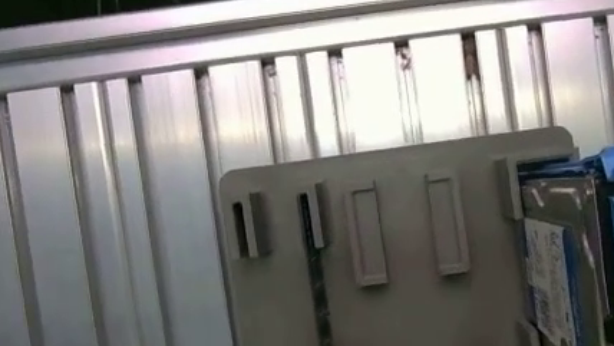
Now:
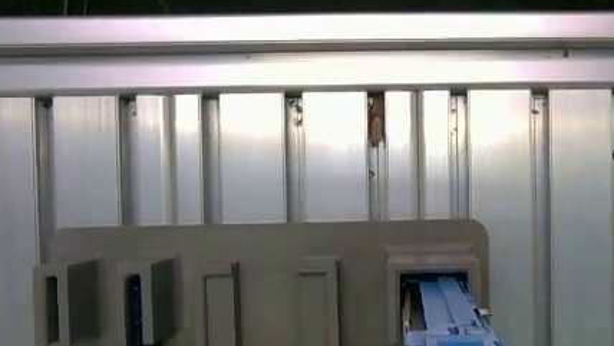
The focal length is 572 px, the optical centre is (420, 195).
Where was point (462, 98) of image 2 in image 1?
[536, 31]
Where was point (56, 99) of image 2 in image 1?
[211, 69]
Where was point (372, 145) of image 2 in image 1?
[468, 78]
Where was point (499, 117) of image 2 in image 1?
[569, 43]
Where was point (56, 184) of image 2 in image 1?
[218, 137]
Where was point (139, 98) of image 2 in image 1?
[278, 60]
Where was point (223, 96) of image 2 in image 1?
[345, 51]
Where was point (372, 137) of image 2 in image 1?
[467, 71]
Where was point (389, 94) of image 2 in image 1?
[478, 33]
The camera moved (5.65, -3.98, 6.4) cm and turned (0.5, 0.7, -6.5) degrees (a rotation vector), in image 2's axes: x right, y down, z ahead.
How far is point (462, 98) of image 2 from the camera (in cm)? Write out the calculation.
Same point in image 1: (536, 31)
Lens distortion: small
With the camera's turn undone = (536, 31) rotated by (-0.5, -0.7, 6.5) degrees = (546, 50)
Disparity in x = 546 - 462 = 84 px
Pixels from centre = 546 - 420 = 126 px
Depth = (focal length * move right - pixels from centre * move ahead) / disparity = (572 * 5.65 - 126 * 6.4) / 84 = (3231.8 - 806.4) / 84 = 2425.4 / 84 = 28.9 cm
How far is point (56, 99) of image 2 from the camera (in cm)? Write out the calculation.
Same point in image 1: (211, 69)
Lens distortion: small
With the camera's turn undone = (211, 69) rotated by (-0.5, -0.7, 6.5) degrees = (219, 50)
Disparity in x = 219 - 56 = 163 px
Pixels from centre = 219 - 420 = -201 px
Depth = (focal length * move right - pixels from centre * move ahead) / disparity = (572 * 5.65 - (-201) * 6.4) / 163 = (3231.8 - (-1286.4)) / 163 = 4518.2 / 163 = 27.7 cm
